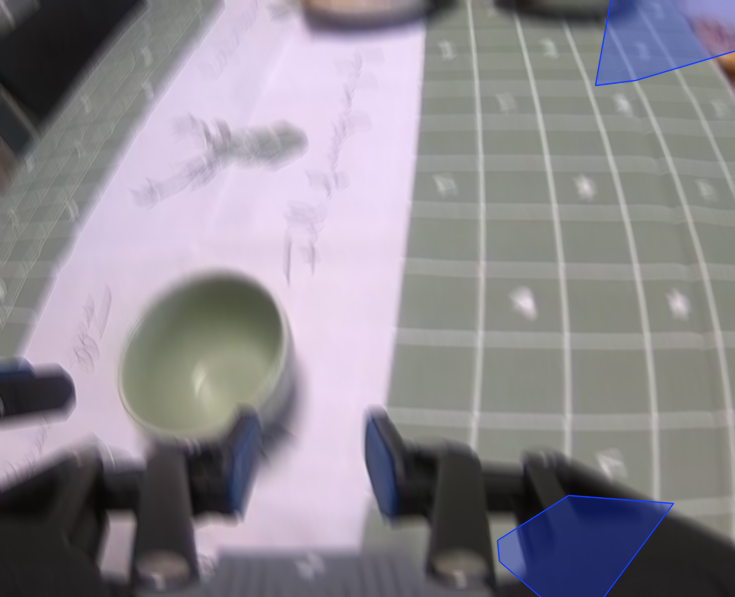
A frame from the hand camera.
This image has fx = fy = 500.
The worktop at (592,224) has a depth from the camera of 31 cm.
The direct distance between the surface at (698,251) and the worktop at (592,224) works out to 8 cm.
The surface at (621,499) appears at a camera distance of 7 cm.
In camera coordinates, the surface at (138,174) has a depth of 44 cm.
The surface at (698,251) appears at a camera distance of 28 cm.
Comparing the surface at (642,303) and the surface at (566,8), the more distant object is the surface at (566,8).
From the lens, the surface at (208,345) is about 30 cm away.
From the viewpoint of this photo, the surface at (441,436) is 26 cm away.
